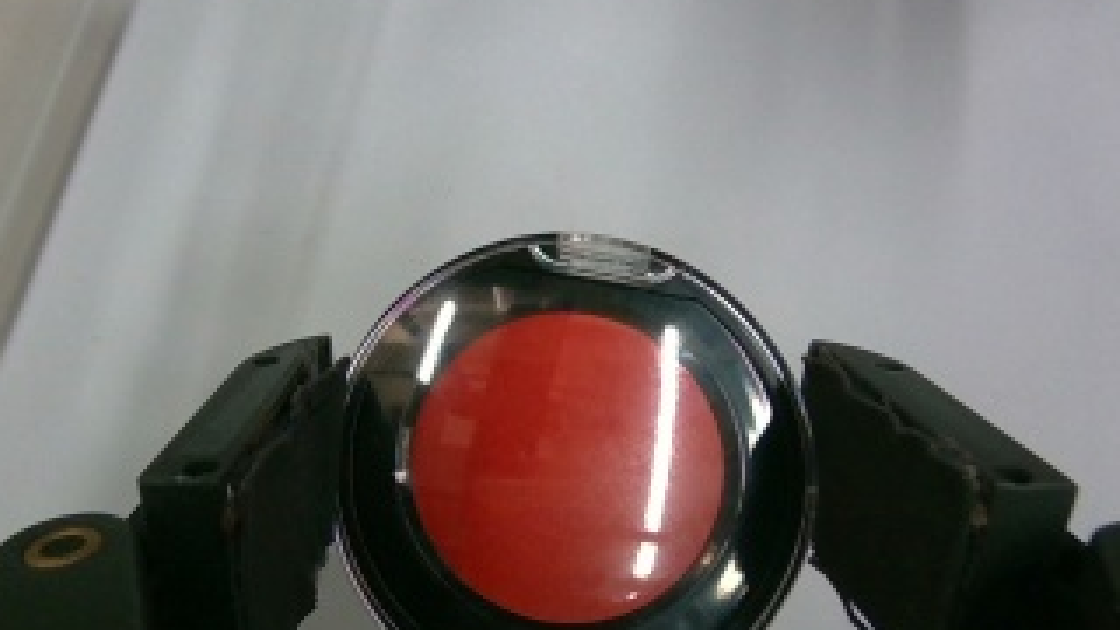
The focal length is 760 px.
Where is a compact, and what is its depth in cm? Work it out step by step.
Location: (575, 449)
Edge pixels: (344, 476), (810, 476)
Apparent size = 810 - 344 = 466 px
Physical size ≈ 5.3 cm
Distance from the camera = focal length · physical size / apparent size = 760 · 5.3 / 466 = 8.6 cm
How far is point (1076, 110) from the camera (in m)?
0.18
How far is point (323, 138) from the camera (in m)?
0.19
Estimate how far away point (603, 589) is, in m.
0.08
